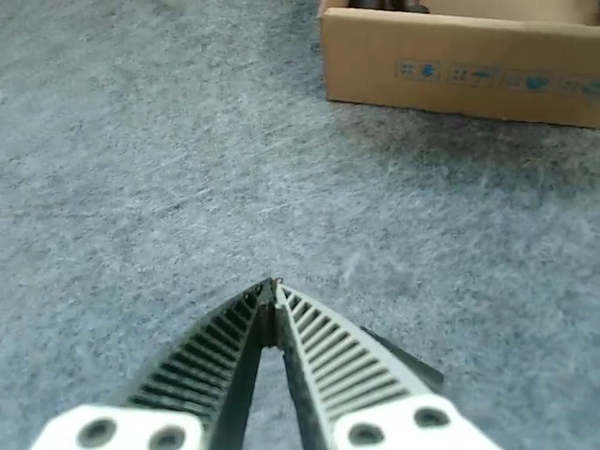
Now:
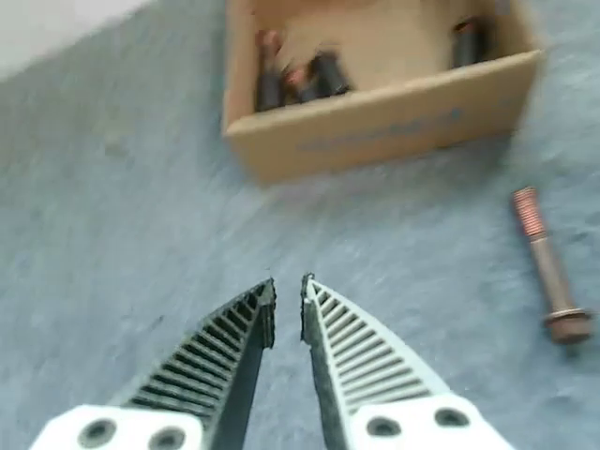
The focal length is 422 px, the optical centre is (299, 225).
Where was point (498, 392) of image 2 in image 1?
[547, 418]
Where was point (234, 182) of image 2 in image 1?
[302, 86]
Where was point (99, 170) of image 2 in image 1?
[145, 22]
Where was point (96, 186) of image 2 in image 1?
[137, 39]
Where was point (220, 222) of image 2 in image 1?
[273, 127]
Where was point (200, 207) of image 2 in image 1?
[253, 102]
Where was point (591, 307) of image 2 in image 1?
out of view
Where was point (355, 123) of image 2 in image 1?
[485, 57]
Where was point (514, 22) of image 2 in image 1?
out of view
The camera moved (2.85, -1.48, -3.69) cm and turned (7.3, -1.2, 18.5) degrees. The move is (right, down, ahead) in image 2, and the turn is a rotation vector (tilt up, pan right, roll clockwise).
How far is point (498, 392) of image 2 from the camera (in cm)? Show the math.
Match in image 1: (547, 418)
Lens distortion: small
With the camera's turn undone = (547, 418) rotated by (-7.3, 1.2, -18.5) degrees = (635, 390)
Parallax in x = 635 − 498 = 137 px
Pixels from centre = 635 − 299 = 336 px
Depth = (focal length × move right − pixels from centre × move ahead) / parallax = (422 × 2.85 − 336 × (-3.69)) / 137 = (1202.7 − (-1239.84)) / 137 = 2442.54 / 137 = 17.8 cm
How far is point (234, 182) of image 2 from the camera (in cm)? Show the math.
Match in image 1: (302, 86)
Lens distortion: small
With the camera's turn undone = (302, 86) rotated by (-7.3, 1.2, -18.5) degrees = (276, 147)
Parallax in x = 276 − 234 = 42 px
Pixels from centre = 276 − 299 = -23 px
Depth = (focal length × move right − pixels from centre × move ahead) / parallax = (422 × 2.85 − (-23) × (-3.69)) / 42 = (1202.7 − 84.87) / 42 = 1117.83 / 42 = 26.6 cm
